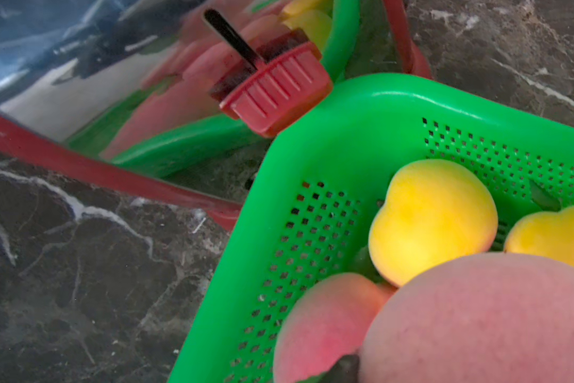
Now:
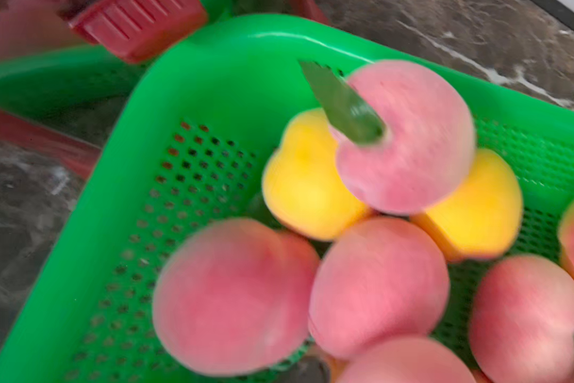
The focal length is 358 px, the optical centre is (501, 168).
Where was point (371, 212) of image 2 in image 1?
hidden
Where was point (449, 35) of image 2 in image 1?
[543, 71]
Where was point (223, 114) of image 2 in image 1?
[337, 169]
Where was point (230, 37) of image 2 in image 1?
[348, 98]
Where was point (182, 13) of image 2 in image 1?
[312, 87]
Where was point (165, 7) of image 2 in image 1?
[298, 82]
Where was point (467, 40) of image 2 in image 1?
[563, 76]
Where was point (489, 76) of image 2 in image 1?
out of view
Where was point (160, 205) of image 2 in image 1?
[282, 263]
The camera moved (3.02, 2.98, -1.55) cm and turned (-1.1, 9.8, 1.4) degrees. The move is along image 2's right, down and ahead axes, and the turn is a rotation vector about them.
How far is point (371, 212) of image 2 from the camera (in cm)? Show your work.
Same point in image 1: hidden, so can't triangulate
Depth ≈ 23.1 cm
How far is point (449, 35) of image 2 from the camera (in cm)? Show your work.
Same point in image 1: (543, 71)
Lens distortion: small, but non-square pixels can throw off triangulation
Depth ≈ 33.8 cm
